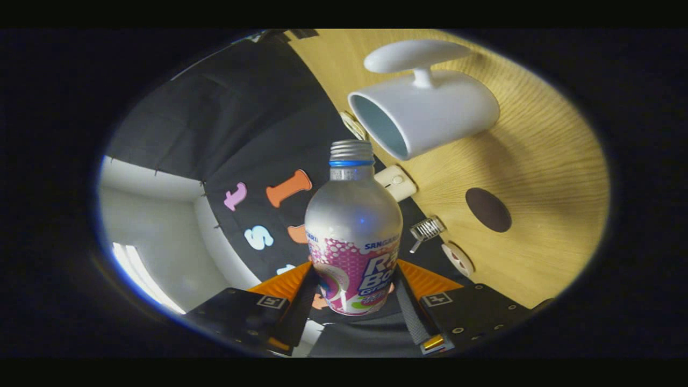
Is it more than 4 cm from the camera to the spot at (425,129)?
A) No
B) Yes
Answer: B
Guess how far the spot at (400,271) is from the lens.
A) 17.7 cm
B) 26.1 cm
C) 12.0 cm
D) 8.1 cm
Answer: C
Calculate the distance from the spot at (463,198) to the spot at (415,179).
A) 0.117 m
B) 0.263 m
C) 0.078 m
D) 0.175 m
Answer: D
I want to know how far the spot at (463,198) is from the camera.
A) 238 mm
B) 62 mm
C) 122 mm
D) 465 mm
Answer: A
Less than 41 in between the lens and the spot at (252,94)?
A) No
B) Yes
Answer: B
